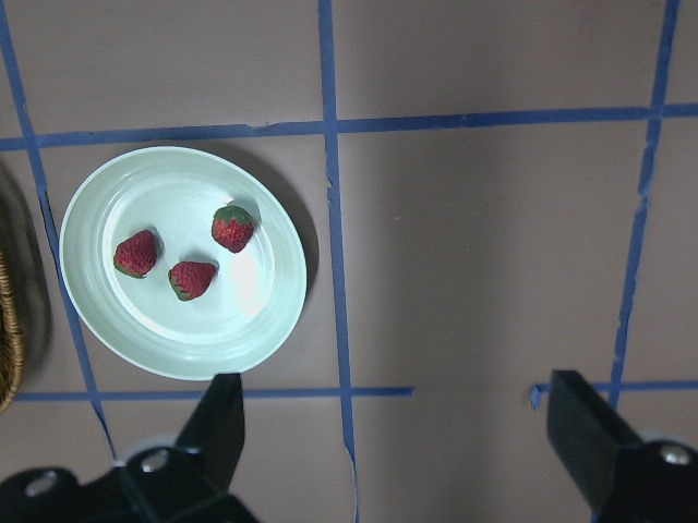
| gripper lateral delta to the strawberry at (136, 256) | Left 190 mm |
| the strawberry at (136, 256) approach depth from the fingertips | 239 mm |
